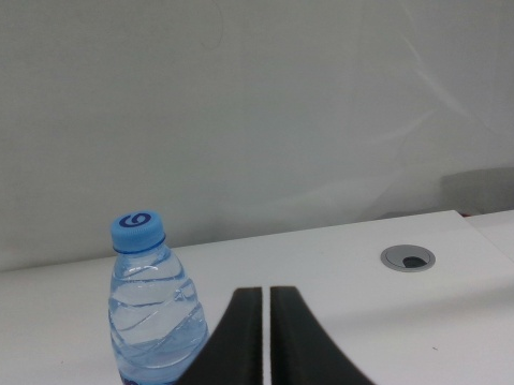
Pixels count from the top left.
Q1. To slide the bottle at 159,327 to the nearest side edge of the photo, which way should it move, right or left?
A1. left

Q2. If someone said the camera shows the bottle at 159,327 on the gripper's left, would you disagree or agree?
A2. agree

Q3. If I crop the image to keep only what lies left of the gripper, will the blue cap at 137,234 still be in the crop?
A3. yes

